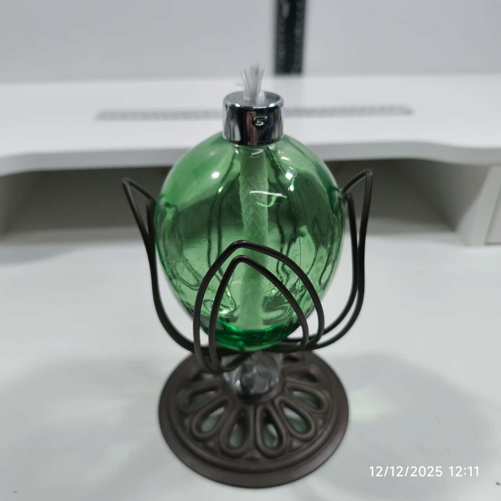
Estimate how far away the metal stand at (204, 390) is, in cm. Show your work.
Edges: (370, 171), (198, 474)
Real span ~ 17.7 cm
Span in the image = sqrt((370 - 198)**2 + (474 - 171)**2) = 348 px
Focal length ~ 440 px
Depth = focal length * real span / span in the image = 440 * 17.7 / 348 = 22.4 cm
